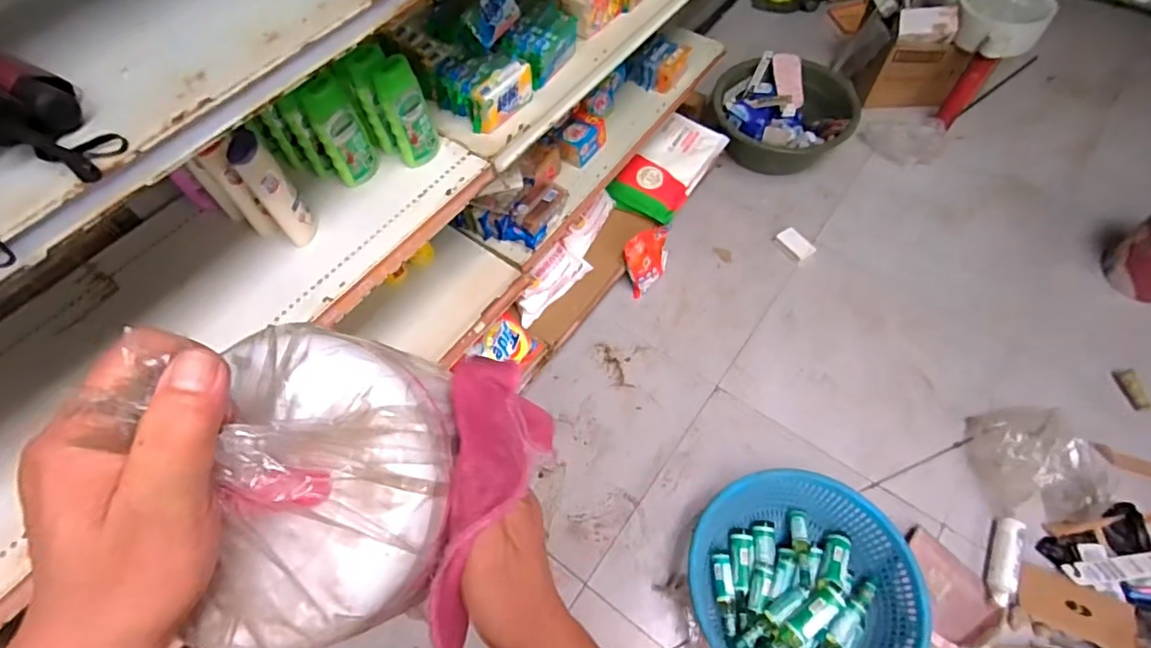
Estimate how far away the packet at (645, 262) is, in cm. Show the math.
Opposite edges: (645, 229), (641, 297)
Actual span ≈ 19.9 cm
Span in the image = √((645 - 641)² + (297 - 229)²) = 68 px
Focal length ≈ 540 px
Depth = focal length × actual span / span in the image = 540 × 19.9 / 68 = 158.0 cm
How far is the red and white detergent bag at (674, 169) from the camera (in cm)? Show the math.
Opposite edges: (696, 122), (630, 212)
Actual span ≈ 33.6 cm
Span in the image = √((696 - 630)² + (212 - 122)²) = 112 px
Depth = focal length × actual span / span in the image = 540 × 33.6 / 112 = 162.0 cm
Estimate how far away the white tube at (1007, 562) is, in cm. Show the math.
Opposite edges: (1009, 517), (997, 605)
Actual span ≈ 19.9 cm
Span in the image = √((1009 - 997)² + (605 - 517)²) = 89 px
Depth = focal length × actual span / span in the image = 540 × 19.9 / 89 = 120.7 cm
